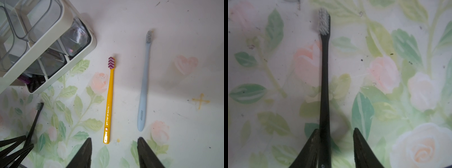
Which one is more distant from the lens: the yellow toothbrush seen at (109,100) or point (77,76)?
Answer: point (77,76)
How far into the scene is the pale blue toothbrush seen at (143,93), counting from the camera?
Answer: 0.191 meters
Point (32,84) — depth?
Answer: 0.266 meters
